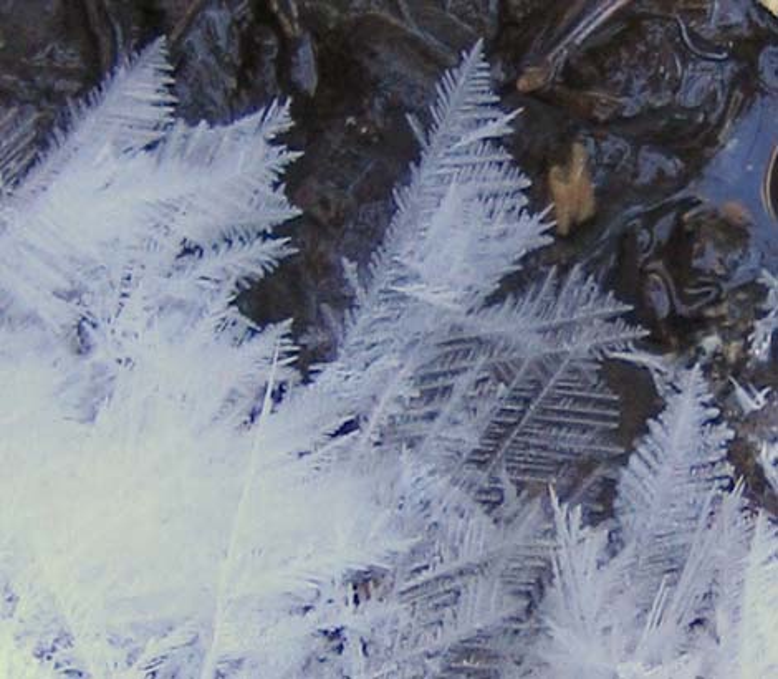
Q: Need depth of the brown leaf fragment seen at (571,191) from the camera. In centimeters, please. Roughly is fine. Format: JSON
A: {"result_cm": 30}
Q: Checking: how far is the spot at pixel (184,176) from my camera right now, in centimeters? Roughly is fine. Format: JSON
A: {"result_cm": 27}
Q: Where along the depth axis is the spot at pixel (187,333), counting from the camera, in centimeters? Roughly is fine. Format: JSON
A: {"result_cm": 27}
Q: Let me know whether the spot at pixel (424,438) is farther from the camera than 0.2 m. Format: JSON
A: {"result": true}
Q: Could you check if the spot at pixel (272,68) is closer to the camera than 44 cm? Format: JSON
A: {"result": true}
